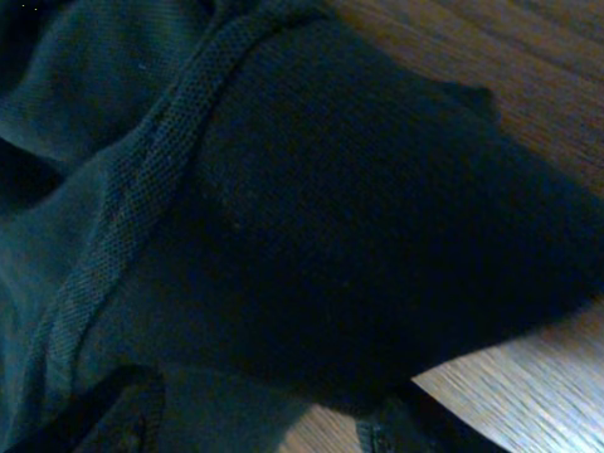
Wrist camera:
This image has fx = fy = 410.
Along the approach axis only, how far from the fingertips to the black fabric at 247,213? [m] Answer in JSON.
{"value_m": 0.009}
